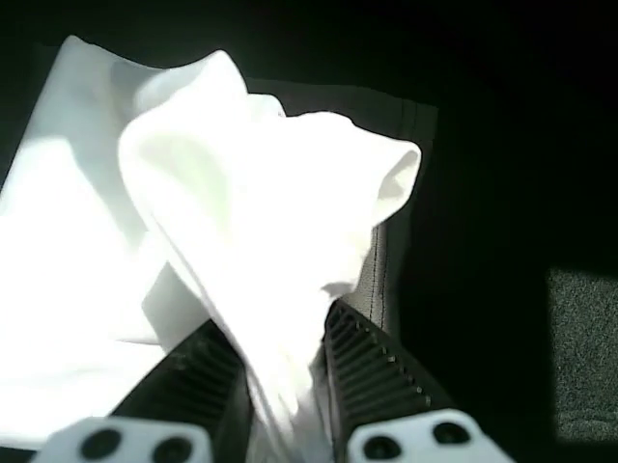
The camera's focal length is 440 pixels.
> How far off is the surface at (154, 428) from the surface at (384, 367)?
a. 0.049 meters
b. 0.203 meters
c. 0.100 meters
a
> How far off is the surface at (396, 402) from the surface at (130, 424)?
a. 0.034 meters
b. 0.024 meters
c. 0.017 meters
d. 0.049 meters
d
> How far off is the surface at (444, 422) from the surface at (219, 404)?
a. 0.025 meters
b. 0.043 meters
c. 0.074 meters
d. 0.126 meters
b
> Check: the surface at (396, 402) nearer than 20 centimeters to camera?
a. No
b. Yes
b
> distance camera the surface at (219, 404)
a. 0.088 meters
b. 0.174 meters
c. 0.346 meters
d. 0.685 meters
a
